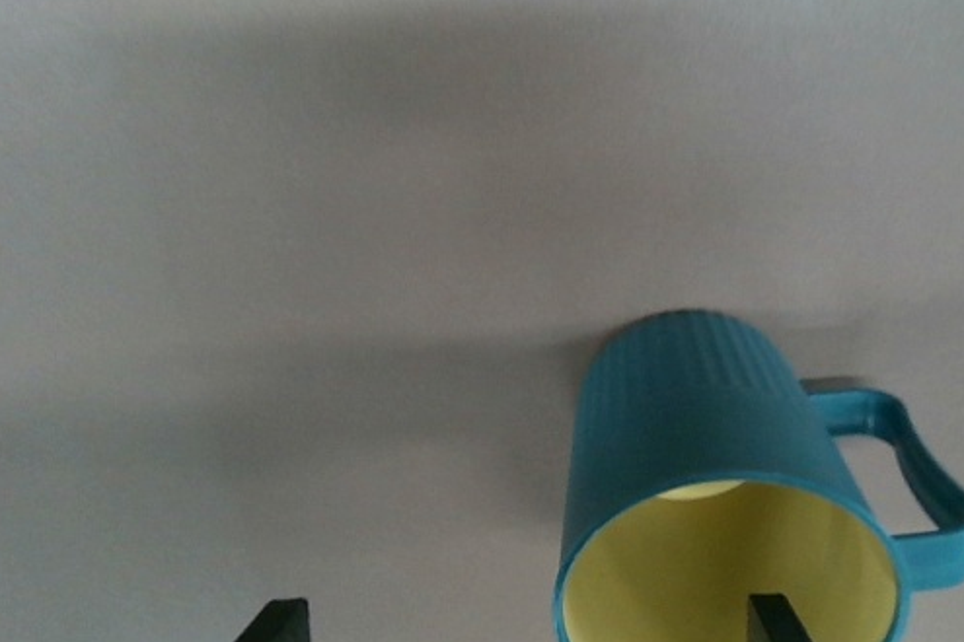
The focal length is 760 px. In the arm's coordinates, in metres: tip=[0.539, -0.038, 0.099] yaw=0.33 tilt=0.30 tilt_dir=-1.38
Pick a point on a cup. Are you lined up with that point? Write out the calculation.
Cup: pixel (731, 530)
Spot straight below the gripper: (556, 391)
Offset right in the picture ≈ 0.059 m
Offset up in the picture ≈ -0.040 m
Picture right, in the arm's axes = (cos(yaw), sin(yaw)) = (cos(0.33), sin(0.33)) = (0.946, 0.324)
Picture up, in the arm's axes = (-sin(yaw), cos(yaw)) = (-0.324, 0.946)
Move = offset right × picture right + offset up × picture up = 0.059 × (0.946, 0.324) + (-0.040) × (-0.324, 0.946) = (0.069, -0.019) m
New position = tip + move = (0.539, -0.038) + (0.069, -0.019) = (0.608, -0.057) m
Distance to move = √(0.069² + (-0.019)²) = 0.072 m
Lined up (within 0.02 m)? 0.072 ≥ 0.02, so no
